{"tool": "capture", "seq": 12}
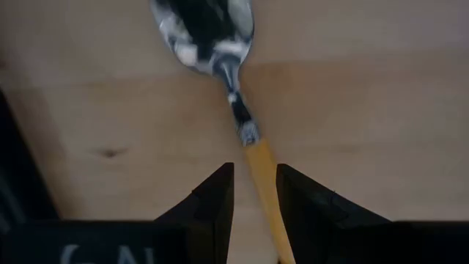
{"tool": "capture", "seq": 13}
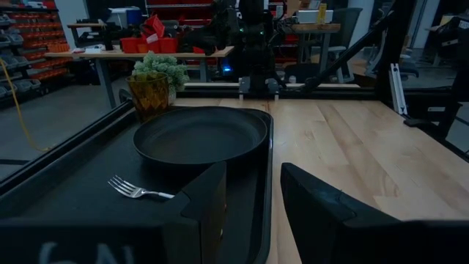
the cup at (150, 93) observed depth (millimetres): 544
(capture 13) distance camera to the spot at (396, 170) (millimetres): 386
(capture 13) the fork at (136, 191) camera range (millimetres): 345
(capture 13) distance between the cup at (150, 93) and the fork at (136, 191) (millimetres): 271
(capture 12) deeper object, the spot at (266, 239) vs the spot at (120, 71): spot at (266, 239)
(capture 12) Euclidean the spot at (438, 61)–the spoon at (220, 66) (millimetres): 104
